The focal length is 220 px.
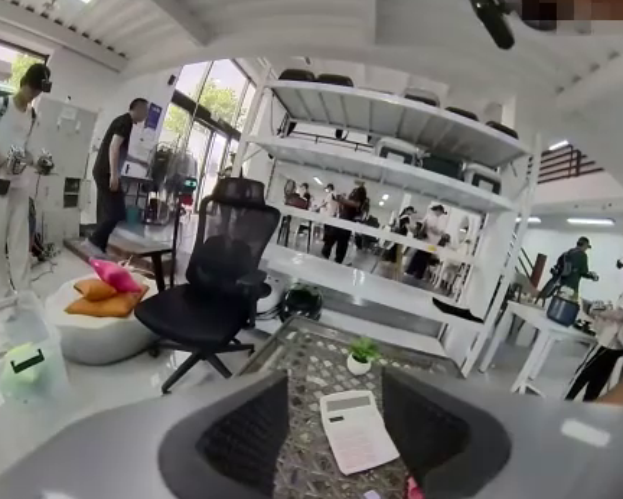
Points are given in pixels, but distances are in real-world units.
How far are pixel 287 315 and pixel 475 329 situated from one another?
4.397 feet

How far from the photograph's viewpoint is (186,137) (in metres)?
4.58

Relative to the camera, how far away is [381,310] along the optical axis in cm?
193.4

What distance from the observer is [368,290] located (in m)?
1.43

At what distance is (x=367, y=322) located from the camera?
188.9cm

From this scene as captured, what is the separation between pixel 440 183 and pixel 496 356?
2.24 metres

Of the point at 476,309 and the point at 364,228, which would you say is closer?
the point at 364,228

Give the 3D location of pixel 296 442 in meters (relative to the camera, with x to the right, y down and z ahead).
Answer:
(-0.036, 0.342, 0.306)

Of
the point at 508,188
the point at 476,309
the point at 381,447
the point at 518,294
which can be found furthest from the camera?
the point at 518,294

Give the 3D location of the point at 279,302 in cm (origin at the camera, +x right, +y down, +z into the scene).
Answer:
(-25.2, 40.1, 162.8)

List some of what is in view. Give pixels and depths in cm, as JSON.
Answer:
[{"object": "black office chair", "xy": [211, 296], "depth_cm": 121.3}, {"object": "white calculator", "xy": [358, 431], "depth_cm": 31.3}]

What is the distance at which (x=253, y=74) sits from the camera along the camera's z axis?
5579mm

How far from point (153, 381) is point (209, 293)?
0.61m

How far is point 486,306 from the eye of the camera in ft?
4.76

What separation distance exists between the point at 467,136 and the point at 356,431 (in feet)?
5.70

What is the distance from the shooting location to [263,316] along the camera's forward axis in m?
1.54

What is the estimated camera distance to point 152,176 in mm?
3665

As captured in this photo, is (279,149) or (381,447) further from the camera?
(279,149)
